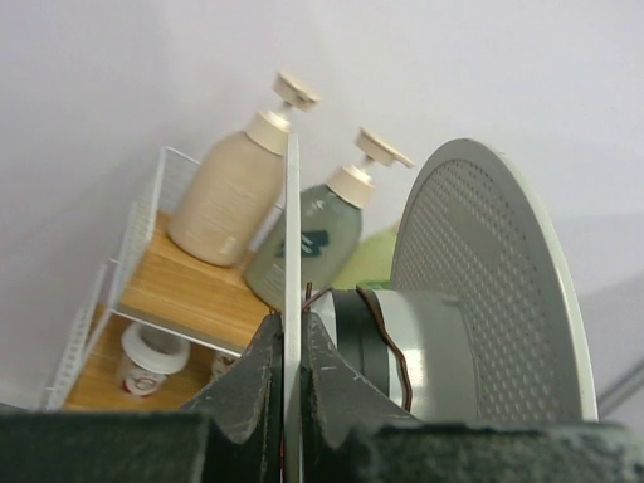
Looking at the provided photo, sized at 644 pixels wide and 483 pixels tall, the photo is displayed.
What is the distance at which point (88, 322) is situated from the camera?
56.1 centimetres

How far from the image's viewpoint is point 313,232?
0.494 m

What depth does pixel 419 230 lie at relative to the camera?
216 mm

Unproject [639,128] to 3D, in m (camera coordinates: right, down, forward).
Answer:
(0.424, -0.150, 0.681)

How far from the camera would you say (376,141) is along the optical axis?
18.69 inches

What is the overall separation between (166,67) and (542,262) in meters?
0.521

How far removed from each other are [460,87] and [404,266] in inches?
17.68

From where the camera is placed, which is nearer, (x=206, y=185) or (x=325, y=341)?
(x=325, y=341)

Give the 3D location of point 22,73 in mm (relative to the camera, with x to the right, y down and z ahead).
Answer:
(-328, -184, 528)

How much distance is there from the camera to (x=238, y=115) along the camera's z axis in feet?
1.926

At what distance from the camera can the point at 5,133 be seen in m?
0.555

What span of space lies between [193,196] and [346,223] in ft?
0.521

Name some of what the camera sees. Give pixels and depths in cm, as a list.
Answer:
- grey hub (439, 354): 16.4 cm

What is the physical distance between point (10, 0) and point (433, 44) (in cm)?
45.6

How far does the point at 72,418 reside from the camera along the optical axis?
33mm

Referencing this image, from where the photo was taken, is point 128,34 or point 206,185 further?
point 128,34

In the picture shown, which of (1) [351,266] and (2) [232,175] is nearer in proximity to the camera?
(2) [232,175]

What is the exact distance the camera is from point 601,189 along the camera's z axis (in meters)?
0.717
